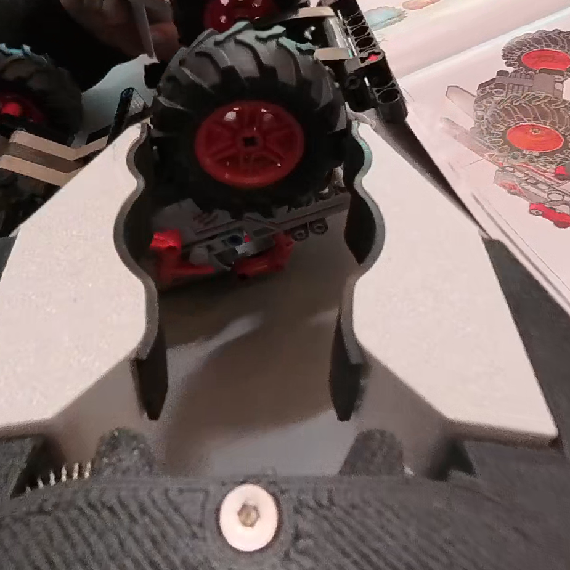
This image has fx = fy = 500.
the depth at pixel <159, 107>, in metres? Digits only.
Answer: 0.120
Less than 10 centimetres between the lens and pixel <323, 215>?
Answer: no
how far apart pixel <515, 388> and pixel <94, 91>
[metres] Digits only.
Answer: 0.388
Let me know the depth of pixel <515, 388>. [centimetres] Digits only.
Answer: 7.3
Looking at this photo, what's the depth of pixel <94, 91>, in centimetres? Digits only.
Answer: 36.9
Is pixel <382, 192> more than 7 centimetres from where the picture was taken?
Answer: yes
